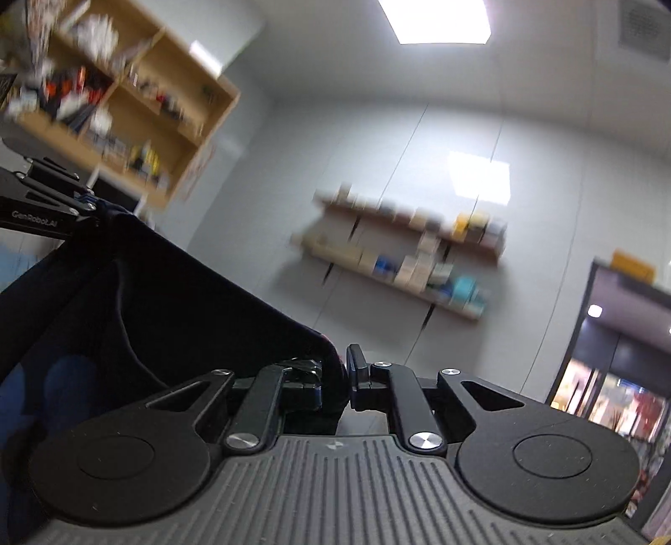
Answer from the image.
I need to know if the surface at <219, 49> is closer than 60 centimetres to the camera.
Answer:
No
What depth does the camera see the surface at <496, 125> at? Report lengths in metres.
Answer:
Around 1.595 metres
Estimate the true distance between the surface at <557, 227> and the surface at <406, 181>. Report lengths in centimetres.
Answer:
Around 90.9 centimetres
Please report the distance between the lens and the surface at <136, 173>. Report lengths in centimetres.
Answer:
Around 133.3 centimetres
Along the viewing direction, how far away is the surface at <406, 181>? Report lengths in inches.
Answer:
Around 69.3 inches
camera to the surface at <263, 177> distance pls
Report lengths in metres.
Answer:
Around 2.409 metres
